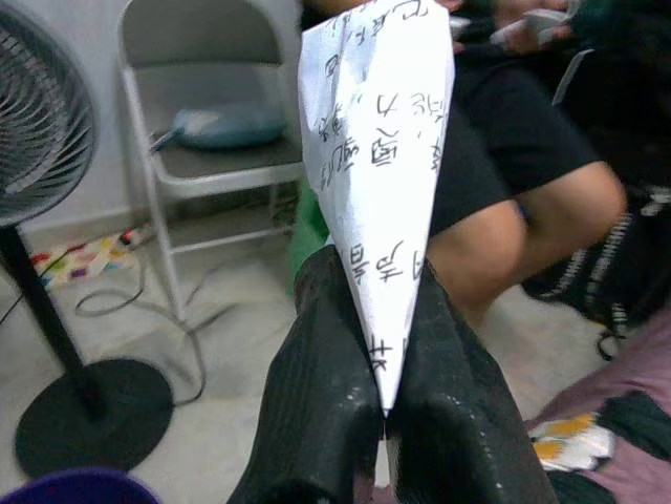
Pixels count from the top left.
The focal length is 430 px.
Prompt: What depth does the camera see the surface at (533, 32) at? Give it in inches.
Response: I'd say 29 in.

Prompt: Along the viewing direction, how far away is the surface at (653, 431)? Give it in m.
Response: Estimated at 0.44 m.

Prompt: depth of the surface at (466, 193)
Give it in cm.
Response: Roughly 57 cm from the viewpoint.

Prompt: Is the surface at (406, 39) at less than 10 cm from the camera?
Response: Yes

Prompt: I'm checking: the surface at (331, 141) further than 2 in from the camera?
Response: Yes

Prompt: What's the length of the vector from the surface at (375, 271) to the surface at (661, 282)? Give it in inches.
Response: Roughly 48 in.

